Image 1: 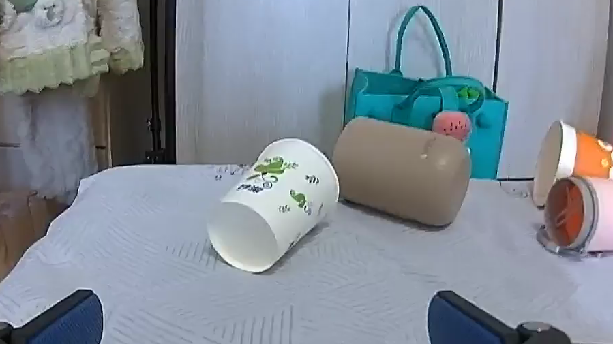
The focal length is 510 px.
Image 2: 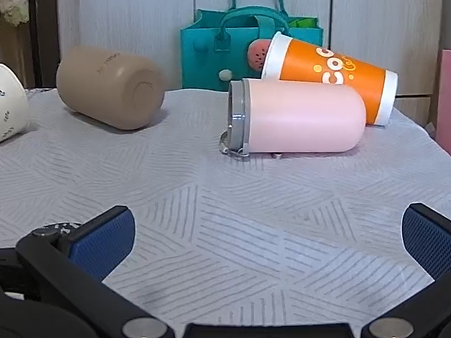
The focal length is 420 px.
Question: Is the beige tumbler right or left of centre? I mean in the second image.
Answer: left

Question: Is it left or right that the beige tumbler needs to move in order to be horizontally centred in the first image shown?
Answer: left

